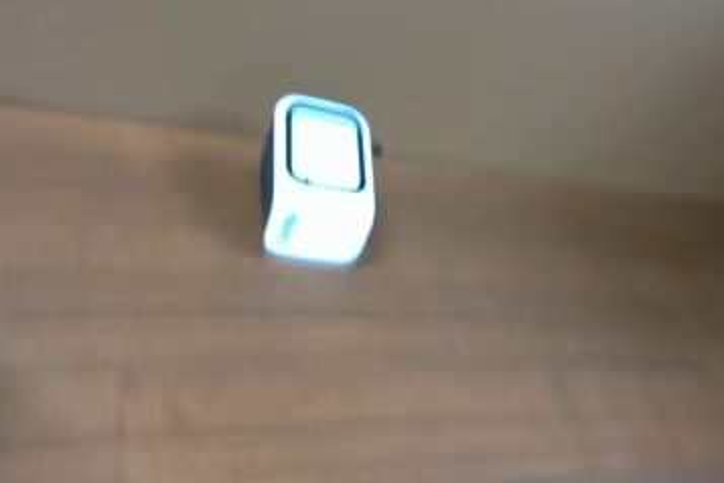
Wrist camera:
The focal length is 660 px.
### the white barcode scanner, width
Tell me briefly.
About 0.095 m across.

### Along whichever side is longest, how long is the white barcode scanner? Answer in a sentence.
It's about 0.143 m long.

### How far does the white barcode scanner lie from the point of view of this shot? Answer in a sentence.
It's about 0.548 m away.

